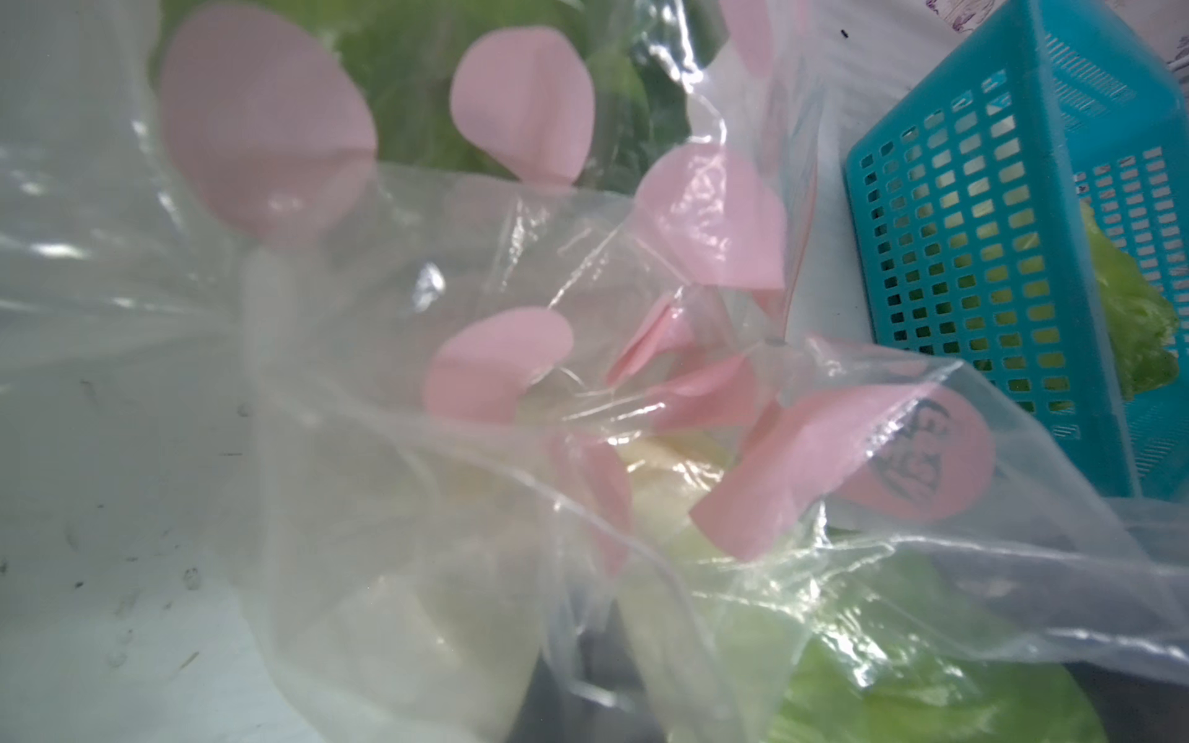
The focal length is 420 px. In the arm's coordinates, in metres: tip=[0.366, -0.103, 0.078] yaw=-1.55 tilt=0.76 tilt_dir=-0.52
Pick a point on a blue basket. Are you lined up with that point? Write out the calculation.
Blue basket: at (1046, 119)
Going straight down, the gripper lands at: (506, 539)
Gap right in the picture ≈ 0.192 m
Gap up in the picture ≈ 0.156 m
Picture right, in the arm's axes = (cos(yaw), sin(yaw)) = (cos(-1.55), sin(-1.55)) = (0.021, -1.000)
Picture up, in the arm's axes = (-sin(yaw), cos(yaw)) = (1.000, 0.021)
Move = gap right × picture right + gap up × picture up = 0.192 × (0.021, -1.000) + 0.156 × (1.000, 0.021) = (0.160, -0.189) m
Goal = tip + move = (0.366, -0.103) + (0.160, -0.189) = (0.526, -0.292) m
Distance to move = √(0.160² + (-0.189)²) = 0.248 m
Lined up (within 0.02 m)? 0.248 ≥ 0.02, so no
